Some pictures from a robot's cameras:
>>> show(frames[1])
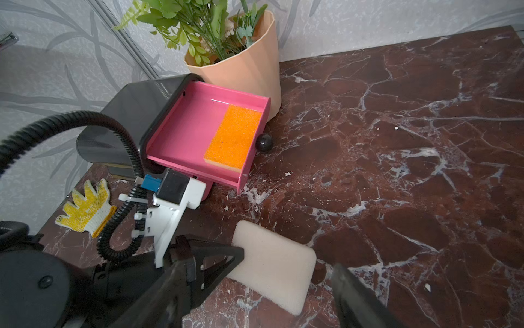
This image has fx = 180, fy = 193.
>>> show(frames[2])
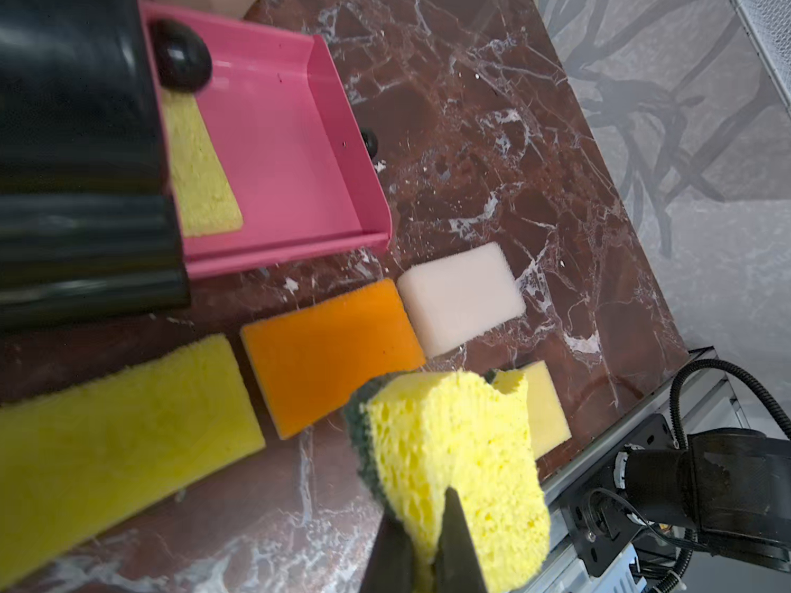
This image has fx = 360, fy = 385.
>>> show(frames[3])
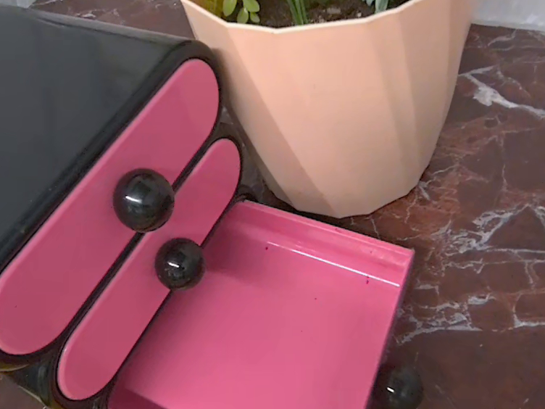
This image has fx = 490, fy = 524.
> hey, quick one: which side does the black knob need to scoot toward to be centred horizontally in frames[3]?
right
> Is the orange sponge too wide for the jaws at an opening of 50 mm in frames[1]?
Yep
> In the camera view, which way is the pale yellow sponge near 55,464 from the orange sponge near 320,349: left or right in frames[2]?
left
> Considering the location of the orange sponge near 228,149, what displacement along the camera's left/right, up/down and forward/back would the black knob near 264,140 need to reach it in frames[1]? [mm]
59 to the left / 13 down / 4 forward
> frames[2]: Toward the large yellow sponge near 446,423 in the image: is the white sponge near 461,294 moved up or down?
down
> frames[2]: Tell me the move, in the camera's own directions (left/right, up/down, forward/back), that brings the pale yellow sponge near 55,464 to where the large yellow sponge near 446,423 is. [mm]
180 to the right / 41 up / 77 back
